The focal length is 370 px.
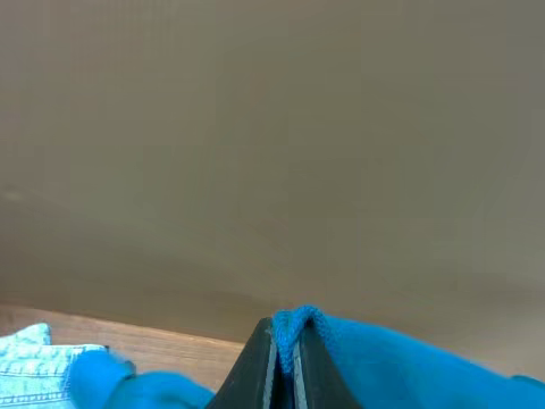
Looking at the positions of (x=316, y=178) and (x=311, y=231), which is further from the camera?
(x=311, y=231)

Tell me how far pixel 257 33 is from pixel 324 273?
1.058 ft

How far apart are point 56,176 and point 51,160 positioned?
2.3 cm

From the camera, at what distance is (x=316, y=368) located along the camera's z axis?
0.217 feet

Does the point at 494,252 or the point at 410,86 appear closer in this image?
the point at 410,86

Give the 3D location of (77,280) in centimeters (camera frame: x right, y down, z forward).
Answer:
(-29.3, 11.4, 56.7)

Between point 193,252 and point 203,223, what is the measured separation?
0.06 metres

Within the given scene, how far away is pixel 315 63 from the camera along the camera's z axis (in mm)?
326

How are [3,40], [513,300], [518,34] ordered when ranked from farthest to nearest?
[513,300] → [3,40] → [518,34]

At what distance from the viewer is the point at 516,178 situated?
38.3 cm

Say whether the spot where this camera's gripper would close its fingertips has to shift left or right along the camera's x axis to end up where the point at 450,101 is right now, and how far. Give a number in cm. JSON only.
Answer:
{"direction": "right", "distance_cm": 16.3}

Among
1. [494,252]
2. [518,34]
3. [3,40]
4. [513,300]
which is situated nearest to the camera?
[518,34]

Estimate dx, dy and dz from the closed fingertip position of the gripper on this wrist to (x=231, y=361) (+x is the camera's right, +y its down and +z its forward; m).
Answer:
(-0.072, 0.229, 0.521)

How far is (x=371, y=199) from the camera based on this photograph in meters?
0.42

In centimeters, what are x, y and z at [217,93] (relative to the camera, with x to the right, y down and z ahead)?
(-5.2, -10.6, 35.4)

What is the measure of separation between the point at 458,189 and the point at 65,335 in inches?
24.30

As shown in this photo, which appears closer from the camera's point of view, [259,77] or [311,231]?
[259,77]

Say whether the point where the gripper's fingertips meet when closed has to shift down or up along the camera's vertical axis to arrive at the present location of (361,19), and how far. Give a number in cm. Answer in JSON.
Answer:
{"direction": "up", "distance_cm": 18.5}

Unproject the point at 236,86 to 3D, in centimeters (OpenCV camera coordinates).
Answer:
(-3.3, -11.0, 34.7)

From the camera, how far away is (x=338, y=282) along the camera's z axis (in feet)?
1.71

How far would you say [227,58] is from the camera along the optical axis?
13.03 inches

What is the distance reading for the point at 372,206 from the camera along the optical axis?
16.77 inches

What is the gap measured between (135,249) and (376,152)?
1.122 feet

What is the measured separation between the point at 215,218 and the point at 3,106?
246 mm

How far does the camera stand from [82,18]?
320mm

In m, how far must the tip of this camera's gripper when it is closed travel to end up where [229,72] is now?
0.29

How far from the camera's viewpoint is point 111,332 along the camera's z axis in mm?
618
